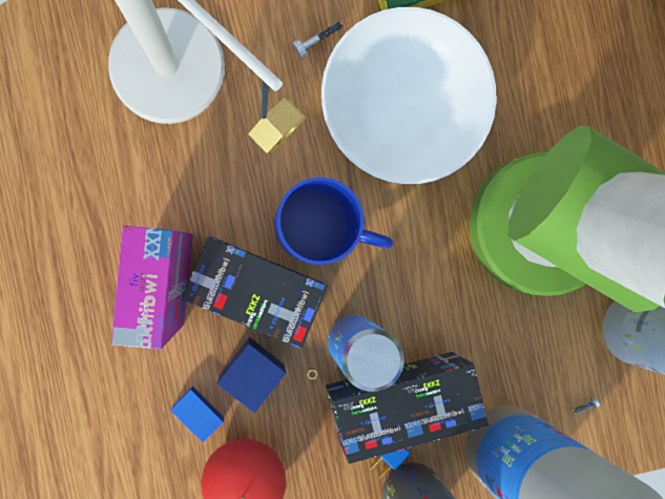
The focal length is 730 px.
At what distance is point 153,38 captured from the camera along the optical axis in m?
0.584

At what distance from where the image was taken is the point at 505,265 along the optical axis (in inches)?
28.55

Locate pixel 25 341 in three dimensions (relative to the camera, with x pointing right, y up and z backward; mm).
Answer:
(-304, -92, -711)

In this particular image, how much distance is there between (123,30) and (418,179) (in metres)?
0.324

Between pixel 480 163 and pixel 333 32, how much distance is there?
20.2 centimetres

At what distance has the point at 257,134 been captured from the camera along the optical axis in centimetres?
45.3

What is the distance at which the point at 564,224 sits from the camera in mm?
560

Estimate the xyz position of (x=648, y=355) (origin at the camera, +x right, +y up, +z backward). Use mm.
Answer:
(295, -99, -689)

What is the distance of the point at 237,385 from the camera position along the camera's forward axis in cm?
68.1

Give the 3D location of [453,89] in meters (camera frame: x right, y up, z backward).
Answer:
(0.123, 0.163, -0.744)

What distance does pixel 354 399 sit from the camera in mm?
669

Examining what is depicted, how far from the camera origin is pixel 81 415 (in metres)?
0.717

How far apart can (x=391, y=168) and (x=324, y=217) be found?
84mm

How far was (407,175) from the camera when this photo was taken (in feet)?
2.349

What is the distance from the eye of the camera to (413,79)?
2.448 feet
